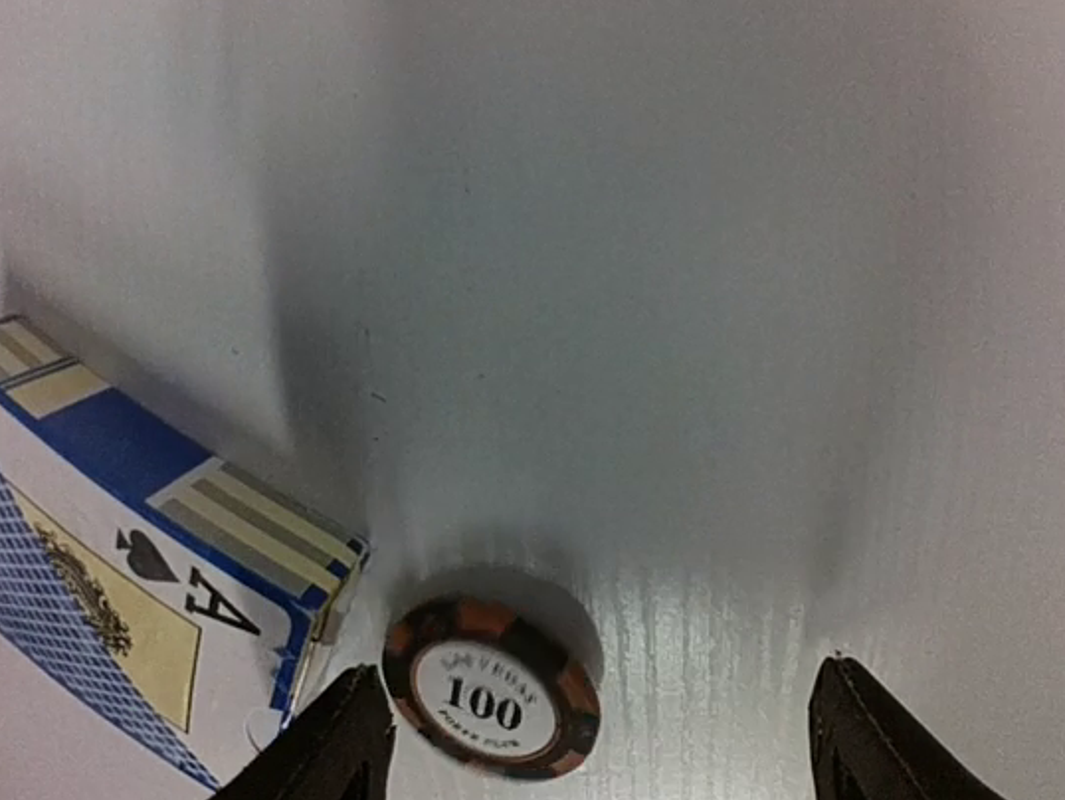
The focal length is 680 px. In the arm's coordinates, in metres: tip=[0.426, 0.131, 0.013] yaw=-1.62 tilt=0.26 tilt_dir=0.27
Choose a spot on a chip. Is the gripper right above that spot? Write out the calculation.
Chip: at (485, 686)
Where the gripper would land: (604, 646)
Error right in the picture ~ -0.019 m
Error up in the picture ~ -0.004 m
Picture right, in the arm's axes = (cos(yaw), sin(yaw)) = (cos(-1.62), sin(-1.62)) = (-0.049, -0.999)
Picture up, in the arm's axes = (-sin(yaw), cos(yaw)) = (0.999, -0.049)
Move = error right * picture right + error up * picture up = -0.019 * (-0.049, -0.999) + (-0.004) * (0.999, -0.049) = (-0.003, 0.019) m
Target = tip + move = (0.426, 0.131) + (-0.003, 0.019) = (0.423, 0.150) m
Distance to move = sqrt((-0.003)**2 + 0.019**2) = 0.019 m
Lined up (within 0.02 m)? 0.019 < 0.02, so yes
